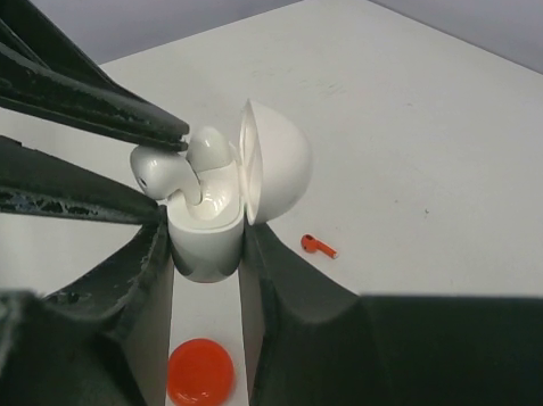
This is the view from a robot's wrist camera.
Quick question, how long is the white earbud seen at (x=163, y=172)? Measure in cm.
1.8
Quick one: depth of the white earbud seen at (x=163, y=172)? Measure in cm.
11.5
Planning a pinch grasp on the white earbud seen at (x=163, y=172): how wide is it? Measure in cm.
1.3
